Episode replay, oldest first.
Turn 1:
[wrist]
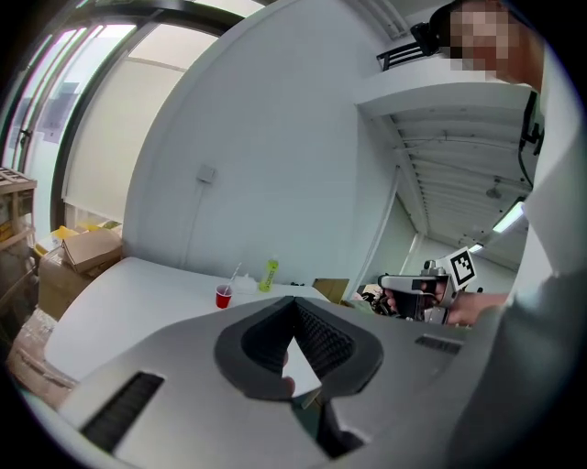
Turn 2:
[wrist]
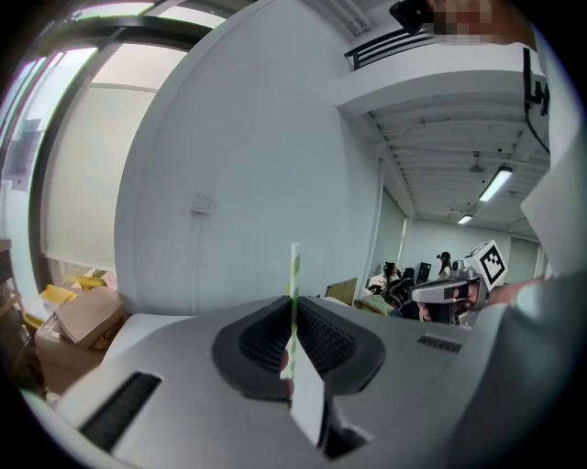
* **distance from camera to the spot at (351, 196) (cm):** 126.7
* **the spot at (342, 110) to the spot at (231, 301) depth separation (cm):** 36.4
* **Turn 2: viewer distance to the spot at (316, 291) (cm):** 110.4
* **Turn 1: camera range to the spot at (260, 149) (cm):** 68.0
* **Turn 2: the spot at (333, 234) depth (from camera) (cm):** 113.8
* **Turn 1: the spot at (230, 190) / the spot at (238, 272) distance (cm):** 49.1
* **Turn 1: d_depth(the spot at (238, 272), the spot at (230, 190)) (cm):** 14.4
